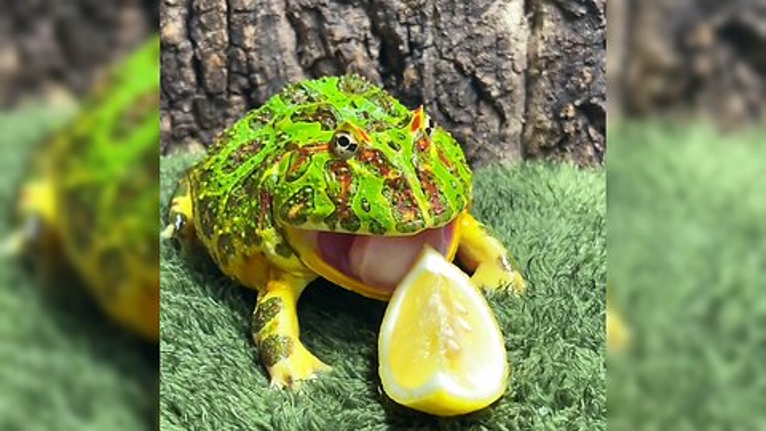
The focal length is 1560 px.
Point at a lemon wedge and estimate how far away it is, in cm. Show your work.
Position in the image: (441, 342)
Opposite edges: (423, 249), (457, 414)
Apparent size = √((457 - 423)² + (414 - 249)²) = 168 px
Actual size ≈ 6.0 cm
Depth = focal length × actual size / apparent size = 1560 × 6.0 / 168 = 55.7 cm
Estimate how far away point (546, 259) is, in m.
0.58
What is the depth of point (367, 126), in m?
0.56
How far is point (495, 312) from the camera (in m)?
0.57
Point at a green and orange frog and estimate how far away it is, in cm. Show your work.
Position in the image: (331, 206)
Opposite edges: (165, 232), (471, 184)
Apparent size = √((471 - 165)² + (232 - 184)²) = 310 px
Actual size ≈ 11.2 cm
Depth = focal length × actual size / apparent size = 1560 × 11.2 / 310 = 56.4 cm
